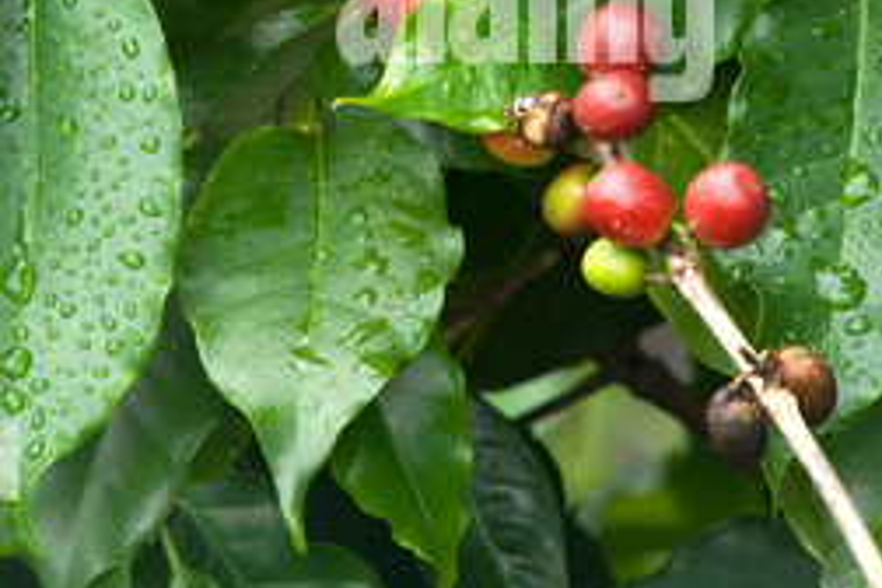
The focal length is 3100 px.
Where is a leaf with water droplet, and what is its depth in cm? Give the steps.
Pixel: (316, 281)
Opposite edges: (292, 533), (355, 113)
Size in the image = sqrt((355 - 292)^2 + (533 - 113)^2) = 425 px
True size: about 7.7 cm
Distance from the camera = focal length * true size / size in the image = 3100 * 7.7 / 425 = 56.2 cm
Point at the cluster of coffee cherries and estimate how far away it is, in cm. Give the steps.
Pixel: (617, 180)
Opposite edges: (579, 33), (663, 239)
Size in the image = sqrt((663 - 579)^2 + (239 - 33)^2) = 222 px
True size: about 3.9 cm
Distance from the camera = focal length * true size / size in the image = 3100 * 3.9 / 222 = 54.5 cm
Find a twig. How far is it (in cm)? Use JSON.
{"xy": [848, 526], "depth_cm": 49.8}
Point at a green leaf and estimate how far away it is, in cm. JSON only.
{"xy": [859, 152], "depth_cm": 54.5}
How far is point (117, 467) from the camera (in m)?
0.578
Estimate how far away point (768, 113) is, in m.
0.551
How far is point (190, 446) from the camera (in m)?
0.580
